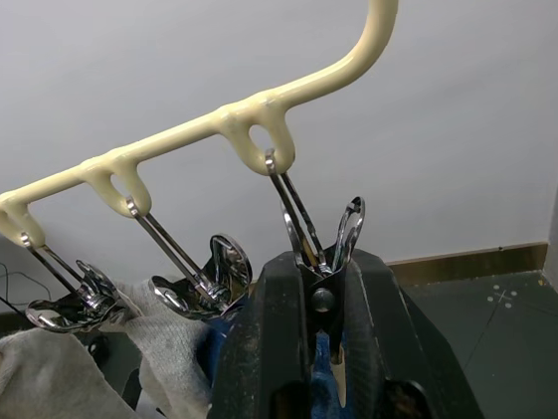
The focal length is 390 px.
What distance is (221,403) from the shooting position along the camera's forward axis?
6.1cm

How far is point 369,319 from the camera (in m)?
0.07

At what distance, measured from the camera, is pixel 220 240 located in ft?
0.46

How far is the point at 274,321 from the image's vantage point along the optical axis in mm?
69

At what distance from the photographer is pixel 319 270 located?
93mm

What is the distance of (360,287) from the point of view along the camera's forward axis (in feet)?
0.26

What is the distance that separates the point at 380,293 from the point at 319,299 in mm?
18

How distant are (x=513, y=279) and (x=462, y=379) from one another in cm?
109.3

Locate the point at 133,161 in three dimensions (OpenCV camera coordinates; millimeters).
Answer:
(-49, -16, 131)

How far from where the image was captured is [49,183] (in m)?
0.15

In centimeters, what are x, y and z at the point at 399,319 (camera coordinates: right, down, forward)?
(2.1, 2.0, 6.8)

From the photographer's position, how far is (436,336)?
0.07 metres

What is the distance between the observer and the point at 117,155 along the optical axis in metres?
0.13

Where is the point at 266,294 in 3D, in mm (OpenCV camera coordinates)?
(-3, 17, 76)
